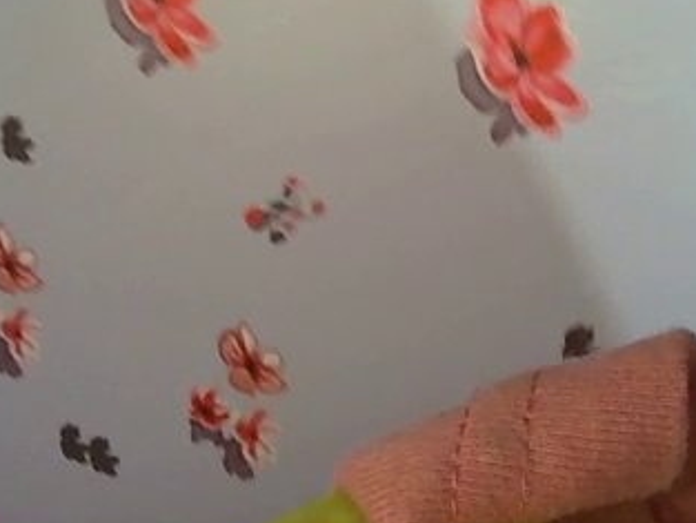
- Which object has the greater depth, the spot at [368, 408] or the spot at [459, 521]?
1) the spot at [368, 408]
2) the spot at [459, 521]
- 1
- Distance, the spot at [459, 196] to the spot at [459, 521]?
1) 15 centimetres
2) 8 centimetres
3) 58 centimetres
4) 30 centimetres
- 3
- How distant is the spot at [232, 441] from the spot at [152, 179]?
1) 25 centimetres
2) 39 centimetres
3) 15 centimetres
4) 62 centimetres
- 1
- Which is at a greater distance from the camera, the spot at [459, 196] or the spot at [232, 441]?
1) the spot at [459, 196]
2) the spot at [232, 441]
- 2
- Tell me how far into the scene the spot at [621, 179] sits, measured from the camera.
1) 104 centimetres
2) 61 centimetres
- 2
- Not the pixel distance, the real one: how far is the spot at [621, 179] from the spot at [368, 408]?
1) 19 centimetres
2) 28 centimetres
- 2
